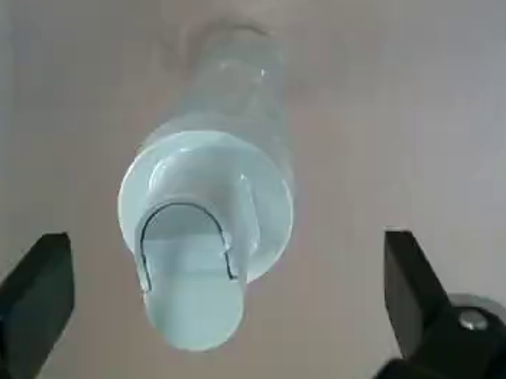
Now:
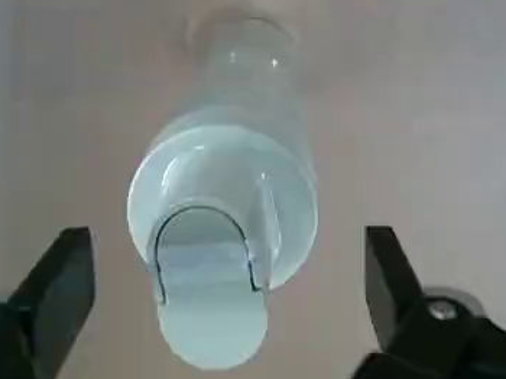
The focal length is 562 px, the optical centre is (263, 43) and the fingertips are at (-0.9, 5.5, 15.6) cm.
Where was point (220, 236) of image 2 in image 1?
[199, 230]
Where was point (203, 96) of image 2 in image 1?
[190, 103]
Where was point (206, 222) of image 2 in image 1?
[186, 216]
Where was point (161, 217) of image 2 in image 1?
[146, 213]
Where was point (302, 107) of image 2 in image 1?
[292, 113]
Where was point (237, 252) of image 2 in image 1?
[215, 243]
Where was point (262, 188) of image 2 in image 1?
[240, 187]
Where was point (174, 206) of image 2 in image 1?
[157, 202]
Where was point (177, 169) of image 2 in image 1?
[162, 170]
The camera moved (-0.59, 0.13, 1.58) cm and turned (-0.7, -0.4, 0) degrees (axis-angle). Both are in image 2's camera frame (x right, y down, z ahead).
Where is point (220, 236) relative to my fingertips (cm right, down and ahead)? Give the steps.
Match in image 1: (199, 230)
Lens distortion: small
Corrected for the turn = (199, 230) rotated by (0.7, 0.4, 0) degrees = (203, 222)
Shift in x = 203 - 220 = -17 px
Pixels from centre = 203 - 263 = -60 px
Depth = (focal length × move right - pixels from centre × move ahead) / shift = (562 × (-0.59) - (-60) × 1.58) / (-17) = (-331.58 - (-94.8)) / (-17) = -236.78 / (-17) = 13.9 cm
Right of the camera = (x - centre x) × depth / focal length = (220 - 263) × 13.9 / 562 = -1.1 cm
Down from the camera = (y - centre y) × depth / focal length = (236 - 43) × 13.9 / 562 = 4.8 cm
Offset = (right, down, depth) - fingertips = (-1.1, 4.8, 13.9) - (-0.9, 5.5, 15.6) = (-0.2, -0.7, -1.7) cm
If I closed now, would that point be between the fingertips? yes
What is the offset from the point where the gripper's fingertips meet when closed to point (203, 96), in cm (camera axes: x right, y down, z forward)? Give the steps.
Match in image 1: (190, 103)
Lens distortion: small
Corrected for the turn = (190, 103) rotated by (0.7, 0.4, 0) degrees = (194, 96)
Shift in x = 194 - 203 = -9 px, too small to triangulate
Depth ≈ 21.1 cm
Right of the camera = (x - centre x) × depth / focal length = (203 - 263) × 21.1 / 562 = -2.3 cm
Down from the camera = (y - centre y) × depth / focal length = (96 - 43) × 21.1 / 562 = 2.0 cm
Offset = (right, down, depth) - fingertips = (-2.3, 2.0, 21.1) - (-0.9, 5.5, 15.6) = (-1.4, -3.5, 5.5) cm
If I closed now, would that point be between the fingertips? no
